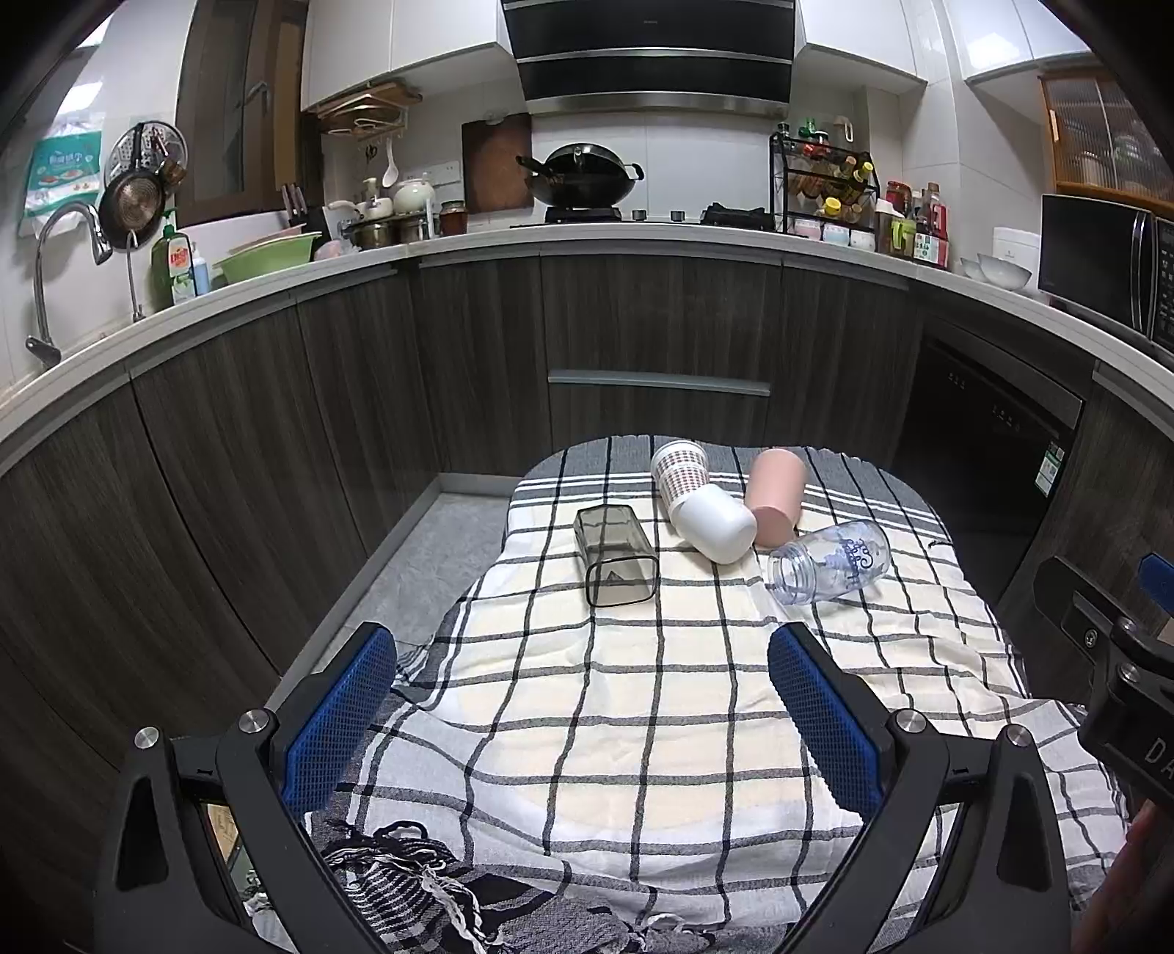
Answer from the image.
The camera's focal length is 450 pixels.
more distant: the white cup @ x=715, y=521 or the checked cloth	the white cup
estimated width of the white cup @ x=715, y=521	86 mm
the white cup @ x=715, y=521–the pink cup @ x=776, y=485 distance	98 mm
